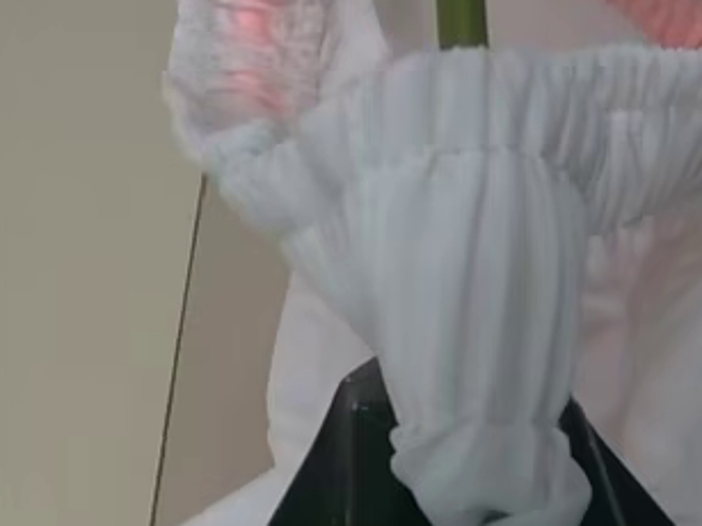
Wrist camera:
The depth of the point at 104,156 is 379 mm.
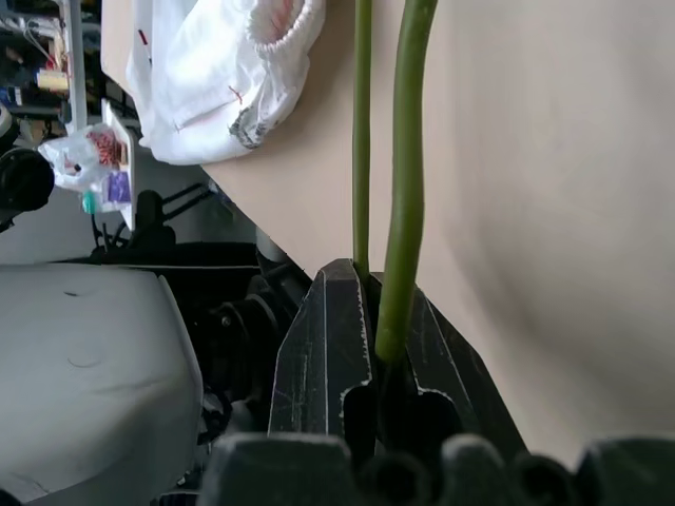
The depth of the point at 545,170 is 95 mm.
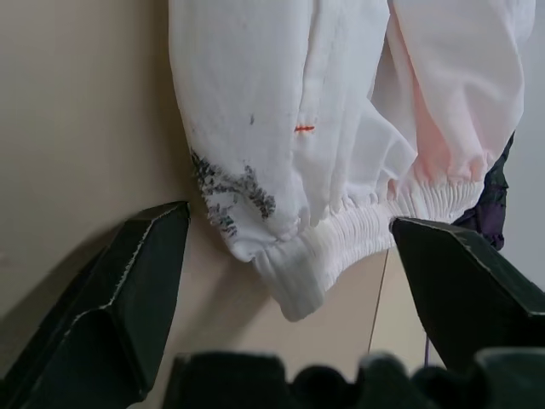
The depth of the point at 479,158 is 165 mm.
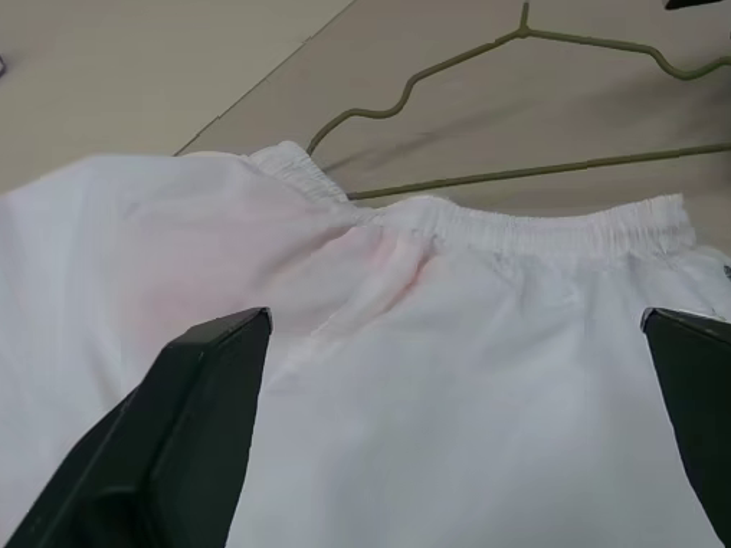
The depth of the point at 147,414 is 68 mm.
